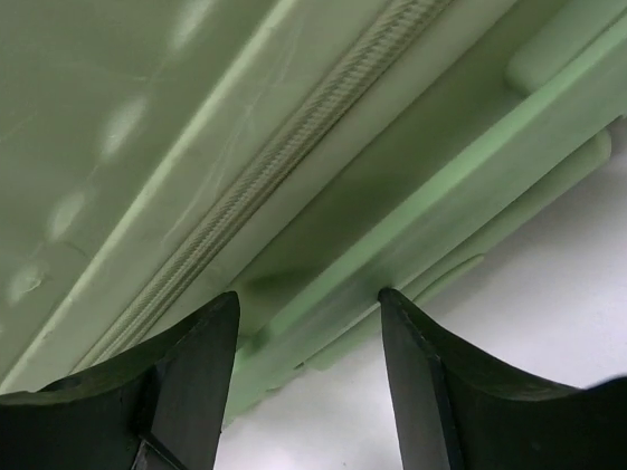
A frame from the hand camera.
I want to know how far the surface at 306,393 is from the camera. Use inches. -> The distance from the camera to the surface at 306,393 is 9.6 in.
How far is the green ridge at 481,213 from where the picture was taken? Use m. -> From the viewpoint of this photo, the green ridge at 481,213 is 0.138 m away.
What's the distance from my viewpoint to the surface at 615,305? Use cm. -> From the viewpoint of this photo, the surface at 615,305 is 15.5 cm away.
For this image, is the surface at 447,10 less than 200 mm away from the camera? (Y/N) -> Y
